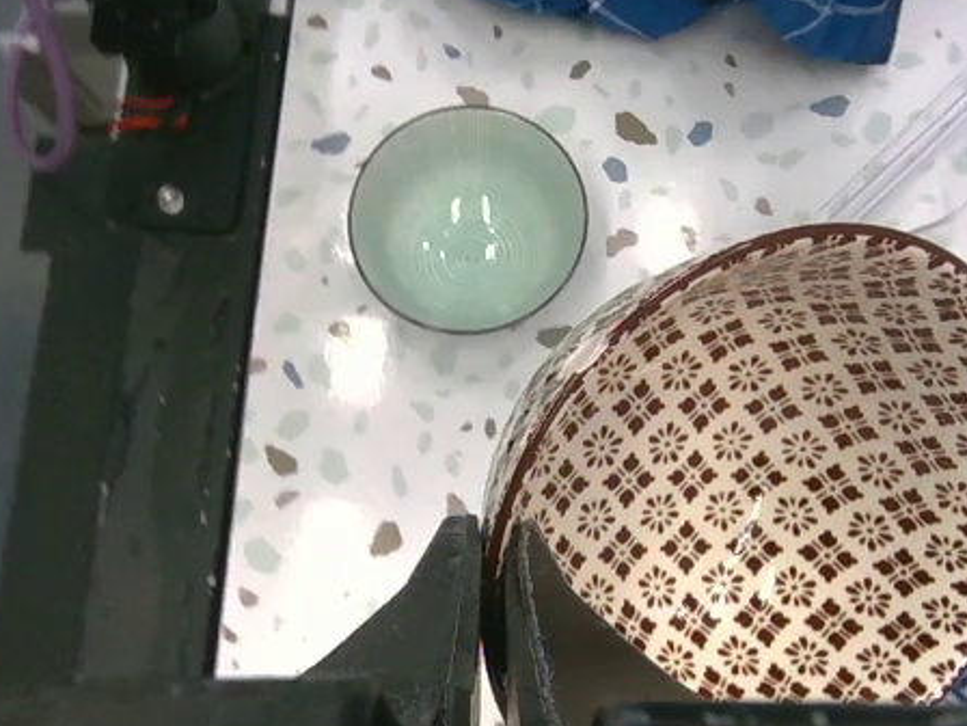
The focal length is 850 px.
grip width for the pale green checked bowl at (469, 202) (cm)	11.3
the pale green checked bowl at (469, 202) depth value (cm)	44.5
